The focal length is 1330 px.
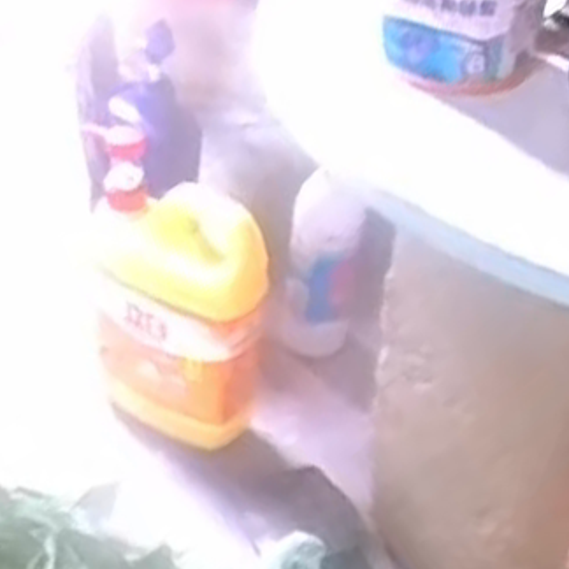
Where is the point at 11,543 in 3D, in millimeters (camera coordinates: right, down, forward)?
(-182, 172, 870)

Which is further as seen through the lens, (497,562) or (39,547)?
(497,562)

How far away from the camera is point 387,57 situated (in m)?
0.855

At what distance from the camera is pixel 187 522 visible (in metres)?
1.116

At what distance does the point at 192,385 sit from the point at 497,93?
41.6 cm

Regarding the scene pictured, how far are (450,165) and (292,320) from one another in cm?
51.2

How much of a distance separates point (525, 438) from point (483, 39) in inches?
10.44

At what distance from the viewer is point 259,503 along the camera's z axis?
1.115 meters

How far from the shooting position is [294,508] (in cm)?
110.0

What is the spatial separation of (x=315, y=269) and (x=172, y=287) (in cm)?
23.3

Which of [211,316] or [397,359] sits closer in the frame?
[397,359]

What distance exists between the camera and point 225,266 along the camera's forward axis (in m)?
1.111

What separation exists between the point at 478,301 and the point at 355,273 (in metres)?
0.421

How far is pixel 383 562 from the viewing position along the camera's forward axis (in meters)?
1.060

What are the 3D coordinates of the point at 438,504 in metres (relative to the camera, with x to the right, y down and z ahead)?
(0.116, 0.167, 0.999)

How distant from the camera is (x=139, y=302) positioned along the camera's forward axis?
112.4cm

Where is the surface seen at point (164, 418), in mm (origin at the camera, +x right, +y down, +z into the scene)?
(-106, 118, 1160)

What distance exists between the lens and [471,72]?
83.0cm

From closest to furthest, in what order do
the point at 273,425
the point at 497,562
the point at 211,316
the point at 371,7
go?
the point at 371,7
the point at 497,562
the point at 211,316
the point at 273,425

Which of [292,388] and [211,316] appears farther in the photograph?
[292,388]

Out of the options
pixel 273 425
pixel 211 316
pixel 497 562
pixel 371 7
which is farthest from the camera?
pixel 273 425

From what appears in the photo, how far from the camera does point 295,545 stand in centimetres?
102.6

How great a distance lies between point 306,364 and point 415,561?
12.41 inches
